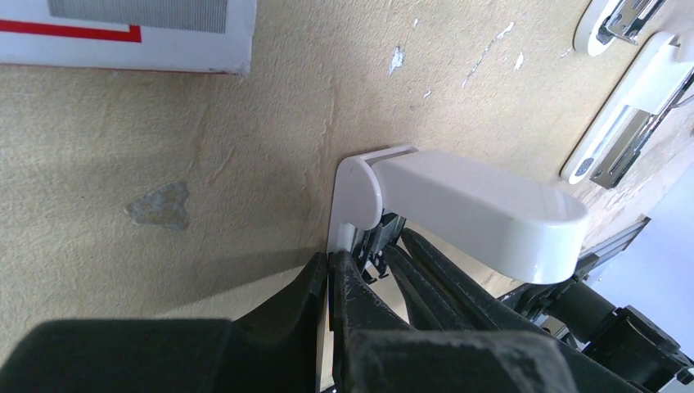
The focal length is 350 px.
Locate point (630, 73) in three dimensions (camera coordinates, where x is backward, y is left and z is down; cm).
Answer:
(-21.8, -17.4, -7.9)

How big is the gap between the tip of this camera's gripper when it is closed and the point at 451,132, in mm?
75

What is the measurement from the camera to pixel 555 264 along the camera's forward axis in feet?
0.282

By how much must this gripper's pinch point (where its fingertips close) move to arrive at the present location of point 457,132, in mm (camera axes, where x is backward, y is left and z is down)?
(-9, -55, -55)

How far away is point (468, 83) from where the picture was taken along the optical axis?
14.2cm

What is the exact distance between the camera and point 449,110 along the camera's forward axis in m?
0.145

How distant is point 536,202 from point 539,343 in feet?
0.207

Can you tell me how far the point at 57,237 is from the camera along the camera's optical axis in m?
0.088

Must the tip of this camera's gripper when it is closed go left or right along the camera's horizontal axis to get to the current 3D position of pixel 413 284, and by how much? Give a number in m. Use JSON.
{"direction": "right", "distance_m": 0.028}

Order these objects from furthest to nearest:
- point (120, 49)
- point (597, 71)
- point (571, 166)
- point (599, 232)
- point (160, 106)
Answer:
point (599, 232) > point (571, 166) > point (597, 71) > point (160, 106) > point (120, 49)

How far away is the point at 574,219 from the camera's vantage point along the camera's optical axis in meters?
0.080

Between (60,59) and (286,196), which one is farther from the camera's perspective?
(286,196)

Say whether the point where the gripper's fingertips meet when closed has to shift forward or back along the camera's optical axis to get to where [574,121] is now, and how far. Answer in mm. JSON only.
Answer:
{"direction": "forward", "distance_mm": 73}

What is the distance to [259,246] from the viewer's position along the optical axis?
129 millimetres

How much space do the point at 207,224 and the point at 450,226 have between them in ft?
0.244

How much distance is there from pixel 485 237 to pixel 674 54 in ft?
0.701

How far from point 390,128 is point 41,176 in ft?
0.337

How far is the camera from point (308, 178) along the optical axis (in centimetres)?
12.3

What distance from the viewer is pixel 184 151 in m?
0.093

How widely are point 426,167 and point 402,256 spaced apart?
38mm

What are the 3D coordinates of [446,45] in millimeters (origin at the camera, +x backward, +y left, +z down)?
(-124, -33, -55)

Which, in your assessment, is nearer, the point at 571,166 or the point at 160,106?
the point at 160,106

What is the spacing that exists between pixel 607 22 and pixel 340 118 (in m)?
0.137

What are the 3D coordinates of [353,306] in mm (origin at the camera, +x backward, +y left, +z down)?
(-87, 0, 26)

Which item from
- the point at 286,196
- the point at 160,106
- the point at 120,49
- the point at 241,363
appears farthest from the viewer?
the point at 286,196

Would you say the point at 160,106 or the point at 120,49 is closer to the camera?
the point at 120,49

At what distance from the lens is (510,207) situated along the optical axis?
0.084m
